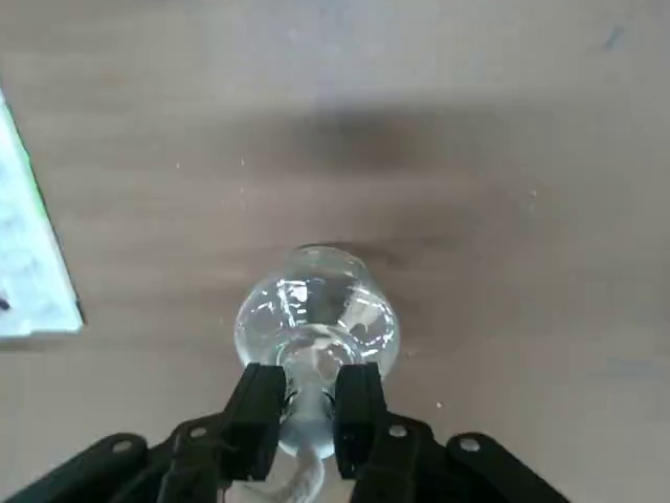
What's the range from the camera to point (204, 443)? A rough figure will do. 10 centimeters
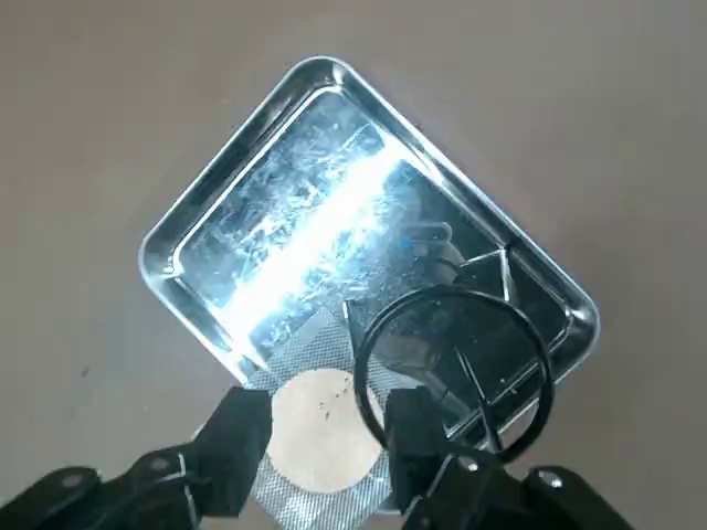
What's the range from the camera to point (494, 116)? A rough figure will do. 28 centimeters
